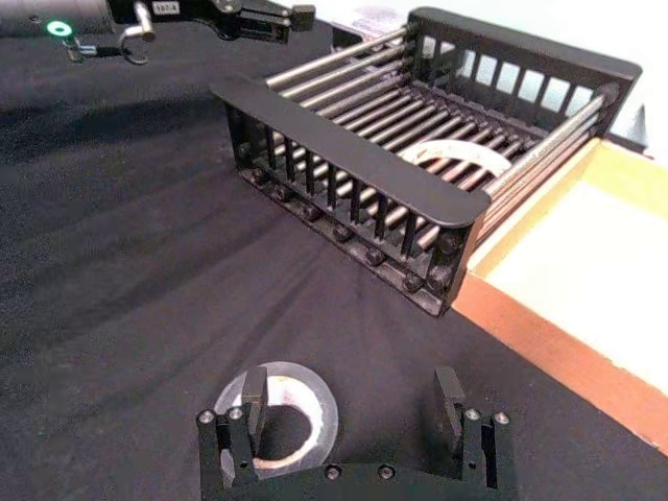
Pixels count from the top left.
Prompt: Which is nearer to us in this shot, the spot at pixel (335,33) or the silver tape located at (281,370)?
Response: the silver tape located at (281,370)

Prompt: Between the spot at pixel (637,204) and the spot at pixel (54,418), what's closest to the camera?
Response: the spot at pixel (54,418)

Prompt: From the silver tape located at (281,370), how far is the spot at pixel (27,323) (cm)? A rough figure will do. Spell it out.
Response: seventeen centimetres

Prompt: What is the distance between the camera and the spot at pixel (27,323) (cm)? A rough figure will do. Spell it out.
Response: twenty-five centimetres

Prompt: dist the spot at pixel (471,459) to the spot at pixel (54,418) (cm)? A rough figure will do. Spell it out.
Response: twenty-one centimetres

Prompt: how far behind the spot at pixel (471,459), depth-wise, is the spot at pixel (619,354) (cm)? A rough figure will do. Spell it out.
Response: nine centimetres

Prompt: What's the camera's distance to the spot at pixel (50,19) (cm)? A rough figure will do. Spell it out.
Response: twenty-eight centimetres

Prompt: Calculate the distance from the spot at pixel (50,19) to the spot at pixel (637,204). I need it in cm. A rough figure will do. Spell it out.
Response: forty-six centimetres

